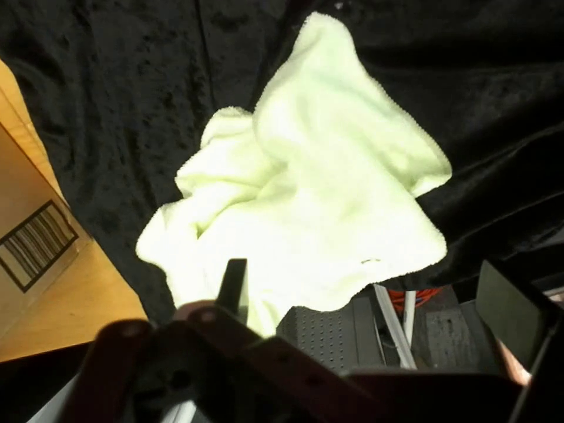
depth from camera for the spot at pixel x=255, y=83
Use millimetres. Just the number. 303
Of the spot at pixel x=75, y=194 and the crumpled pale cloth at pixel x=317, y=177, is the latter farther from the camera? no
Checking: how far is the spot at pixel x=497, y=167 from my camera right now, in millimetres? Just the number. 302
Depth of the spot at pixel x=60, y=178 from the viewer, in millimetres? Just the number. 345
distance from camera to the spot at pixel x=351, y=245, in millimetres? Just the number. 301
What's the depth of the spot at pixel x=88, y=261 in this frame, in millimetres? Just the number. 386
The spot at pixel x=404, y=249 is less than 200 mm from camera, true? no
